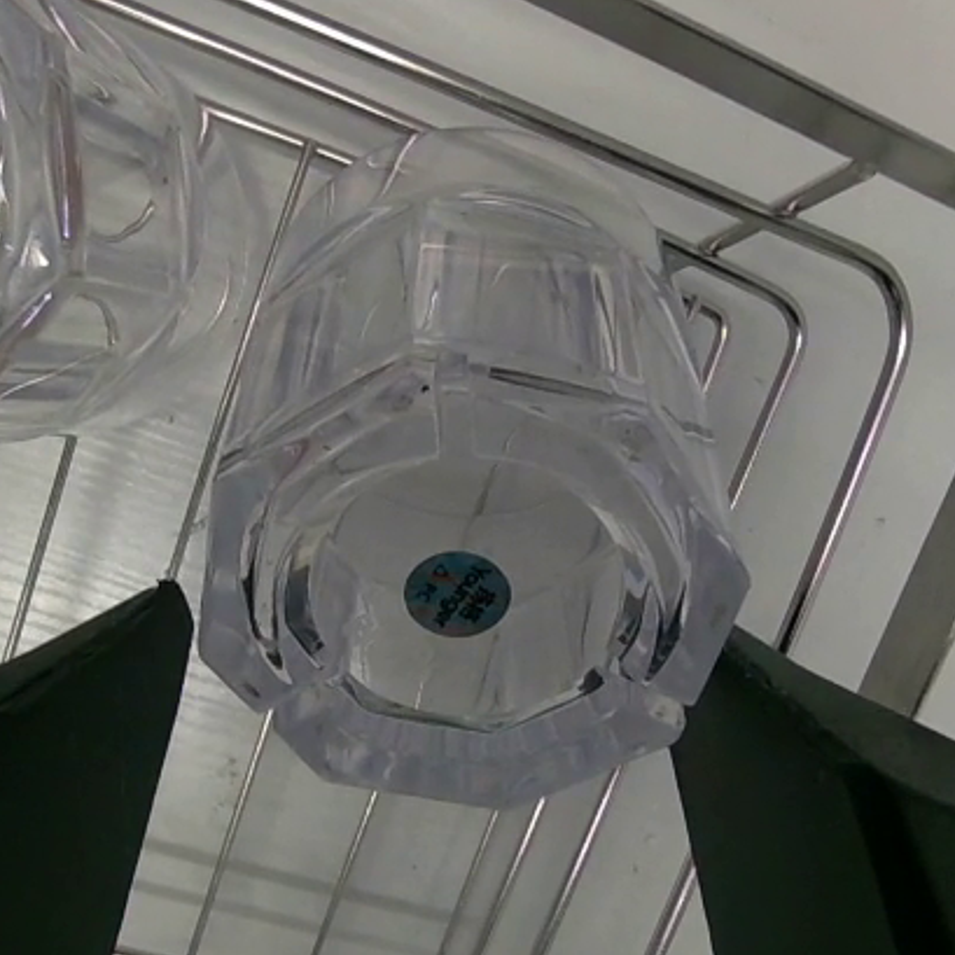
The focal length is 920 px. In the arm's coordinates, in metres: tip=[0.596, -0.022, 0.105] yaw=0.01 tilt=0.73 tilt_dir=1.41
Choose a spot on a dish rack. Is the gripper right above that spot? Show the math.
Dish rack: at (472, 900)
Spot straight below the gripper: (420, 611)
Gap right in the image ≈ 0.024 m
Gap up in the image ≈ -0.112 m
Image right, in the arm's axes = (cos(yaw), sin(yaw)) = (cos(0.01), sin(0.01)) = (1.000, 0.010)
Image up, in the arm's axes = (-sin(yaw), cos(yaw)) = (-0.010, 1.000)
Move = gap right × image right + gap up × image up = 0.024 × (1.000, 0.010) + (-0.112) × (-0.010, 1.000) = (0.025, -0.112) m
Target = tip + move = (0.596, -0.022) + (0.025, -0.112) = (0.621, -0.134) m
Distance to move = √(0.025² + (-0.112)²) = 0.115 m
Lined up (within 0.02 m)? 0.115 ≥ 0.02, so no
